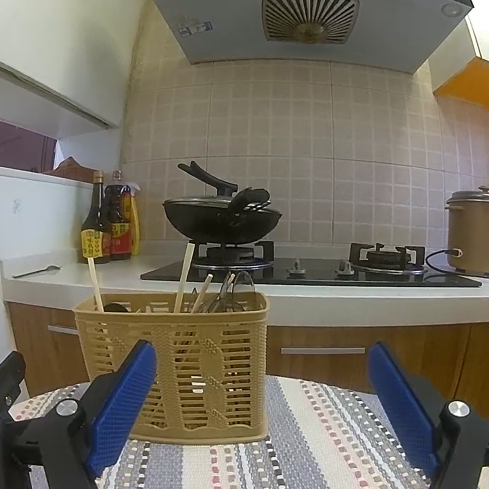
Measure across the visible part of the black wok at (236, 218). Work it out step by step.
True size ≈ 23.0 cm
Opposite edges: (182, 197), (270, 231)
Apparent size = √((270 − 182)² + (231 − 197)²) = 94 px
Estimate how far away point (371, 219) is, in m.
1.045
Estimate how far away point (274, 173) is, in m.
1.043
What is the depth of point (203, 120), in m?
1.027
